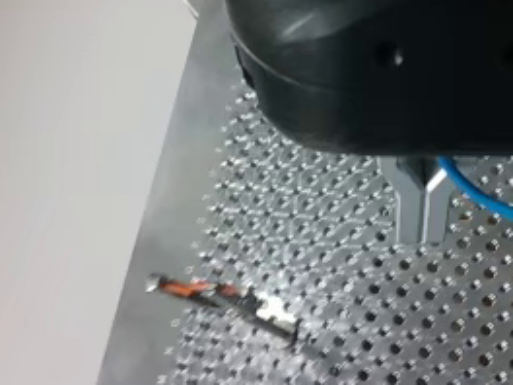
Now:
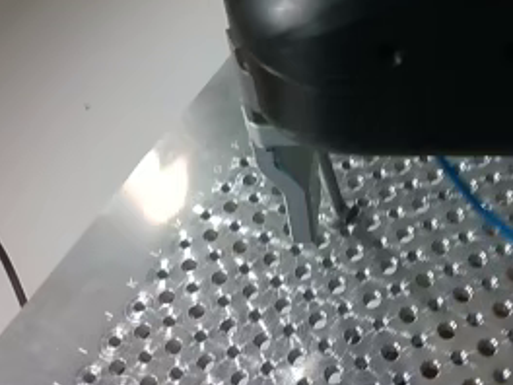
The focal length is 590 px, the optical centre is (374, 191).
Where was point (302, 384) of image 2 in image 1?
out of view
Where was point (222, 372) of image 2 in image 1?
out of view
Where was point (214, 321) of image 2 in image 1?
out of view
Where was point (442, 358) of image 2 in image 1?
out of view
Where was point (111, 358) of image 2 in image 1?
out of view
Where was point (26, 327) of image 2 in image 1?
out of view
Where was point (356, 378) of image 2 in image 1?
out of view
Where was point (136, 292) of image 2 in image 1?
out of view
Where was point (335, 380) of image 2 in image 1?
out of view
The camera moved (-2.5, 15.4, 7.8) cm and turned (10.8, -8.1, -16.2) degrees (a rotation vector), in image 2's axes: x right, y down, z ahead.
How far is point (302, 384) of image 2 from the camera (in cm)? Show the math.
Same point in image 1: out of view, so can't triangulate
Estimated depth ≈ 27.4 cm
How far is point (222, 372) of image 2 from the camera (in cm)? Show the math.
Same point in image 1: out of view, so can't triangulate
Estimated depth ≈ 28.1 cm
